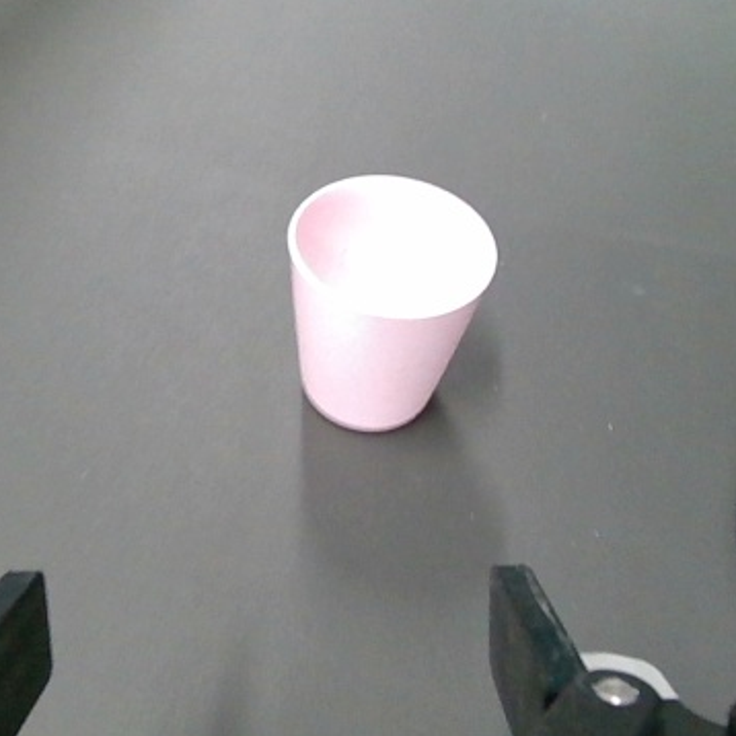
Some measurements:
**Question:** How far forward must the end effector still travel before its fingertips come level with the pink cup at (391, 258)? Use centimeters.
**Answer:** 17 centimeters.

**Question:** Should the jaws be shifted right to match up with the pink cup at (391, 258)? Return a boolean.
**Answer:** True

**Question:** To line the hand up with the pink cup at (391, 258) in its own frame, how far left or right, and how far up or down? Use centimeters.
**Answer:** Right: 4 centimeters and up: 7 centimeters.

